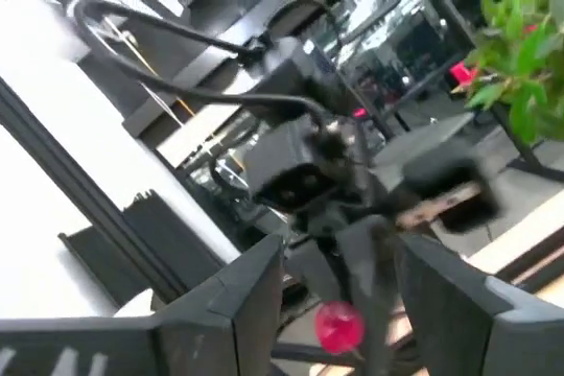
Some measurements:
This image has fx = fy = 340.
Would you mind estimating how wide the red cherry at x=338, y=320 is?
=> 2.4 cm
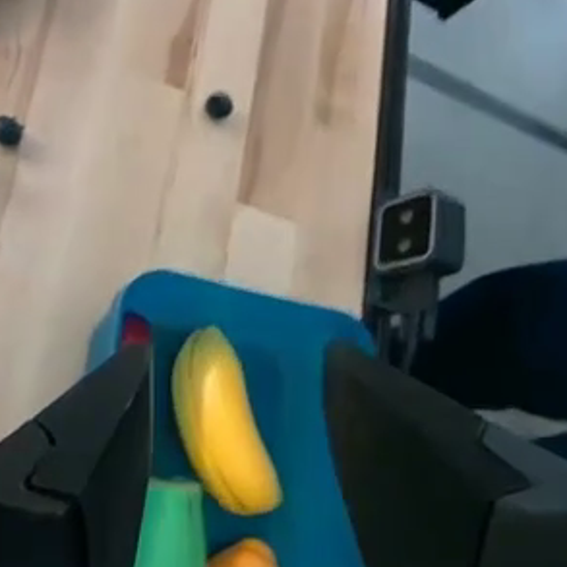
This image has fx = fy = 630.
Would you mind estimating how wide the banana at x=229, y=455 is?
a: 3.6 cm
b: 1.8 cm
=> a
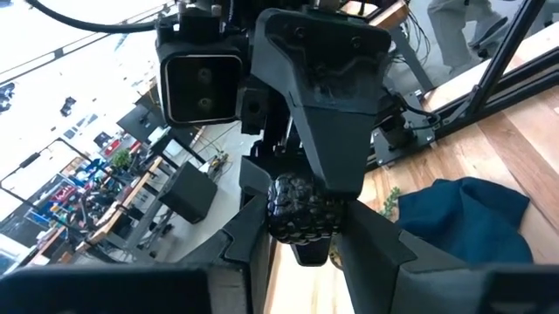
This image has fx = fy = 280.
Would you mind estimating how wide the dark bumpy berry at x=306, y=215 is?
a: 2.4 cm
b: 1.1 cm
=> a
